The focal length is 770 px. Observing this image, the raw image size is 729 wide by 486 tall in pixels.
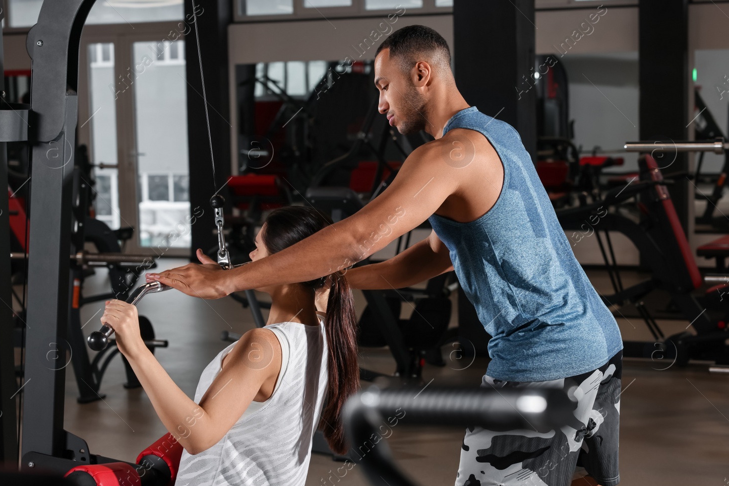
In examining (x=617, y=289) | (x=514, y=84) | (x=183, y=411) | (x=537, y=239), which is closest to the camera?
(x=183, y=411)

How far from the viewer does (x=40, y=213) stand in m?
1.67

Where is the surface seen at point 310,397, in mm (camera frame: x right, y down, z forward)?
(-111, 318, 1583)

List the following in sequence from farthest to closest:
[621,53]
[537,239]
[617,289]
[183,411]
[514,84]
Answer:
[621,53], [617,289], [514,84], [537,239], [183,411]

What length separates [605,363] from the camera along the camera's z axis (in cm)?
167

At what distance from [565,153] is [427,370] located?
148 inches

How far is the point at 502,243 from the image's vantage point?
1.58m

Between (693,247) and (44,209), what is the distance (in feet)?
23.6

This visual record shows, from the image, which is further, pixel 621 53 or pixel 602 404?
pixel 621 53

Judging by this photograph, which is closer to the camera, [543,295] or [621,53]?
[543,295]

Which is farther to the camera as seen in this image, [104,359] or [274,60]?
[274,60]

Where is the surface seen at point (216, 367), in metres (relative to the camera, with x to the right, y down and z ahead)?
(-0.29, 0.24, 1.49)

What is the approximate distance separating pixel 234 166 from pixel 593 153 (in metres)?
3.91

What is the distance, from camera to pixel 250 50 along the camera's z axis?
861cm

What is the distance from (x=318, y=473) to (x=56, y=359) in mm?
1796

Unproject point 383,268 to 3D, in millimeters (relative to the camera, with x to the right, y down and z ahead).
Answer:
(50, 65, 1977)

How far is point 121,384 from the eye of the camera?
15.0 ft

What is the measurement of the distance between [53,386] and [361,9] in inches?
288

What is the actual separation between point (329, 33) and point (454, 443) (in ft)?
19.1

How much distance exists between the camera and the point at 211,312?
6.61 meters

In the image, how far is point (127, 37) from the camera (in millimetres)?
9014

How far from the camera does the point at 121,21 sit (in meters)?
9.07

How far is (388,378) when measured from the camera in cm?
397
